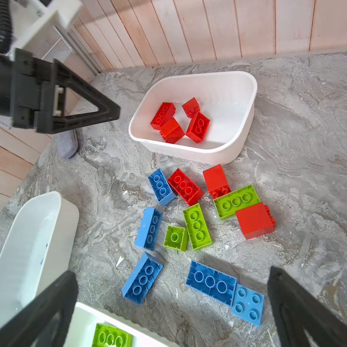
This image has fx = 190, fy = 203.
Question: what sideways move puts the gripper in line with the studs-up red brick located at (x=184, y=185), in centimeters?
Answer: It's 3.0 centimeters right.

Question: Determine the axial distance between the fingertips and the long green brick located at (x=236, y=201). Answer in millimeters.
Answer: Approximately 185 millimeters.

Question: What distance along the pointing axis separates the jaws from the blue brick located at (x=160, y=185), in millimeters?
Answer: 259 millimeters ahead.

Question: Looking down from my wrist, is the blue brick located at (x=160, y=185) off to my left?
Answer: yes

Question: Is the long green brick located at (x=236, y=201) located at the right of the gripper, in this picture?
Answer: yes

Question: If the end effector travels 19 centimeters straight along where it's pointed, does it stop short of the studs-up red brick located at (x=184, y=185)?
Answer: yes

